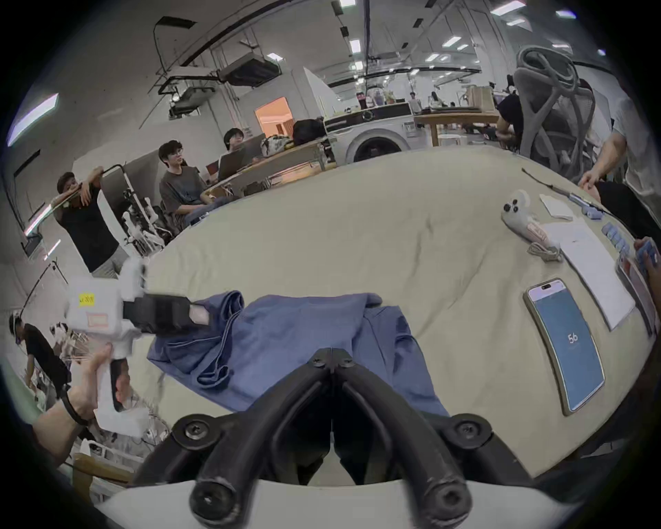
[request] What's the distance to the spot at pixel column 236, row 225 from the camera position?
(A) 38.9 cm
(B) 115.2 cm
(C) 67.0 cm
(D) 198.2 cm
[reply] C
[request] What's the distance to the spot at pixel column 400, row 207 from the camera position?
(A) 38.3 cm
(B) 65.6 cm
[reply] A
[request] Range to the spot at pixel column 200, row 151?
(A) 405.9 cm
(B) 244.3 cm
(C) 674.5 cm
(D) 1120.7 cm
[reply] A
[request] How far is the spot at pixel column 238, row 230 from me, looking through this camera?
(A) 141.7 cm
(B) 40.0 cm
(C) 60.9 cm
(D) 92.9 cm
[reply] C
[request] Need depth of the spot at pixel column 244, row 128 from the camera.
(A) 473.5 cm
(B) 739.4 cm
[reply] A
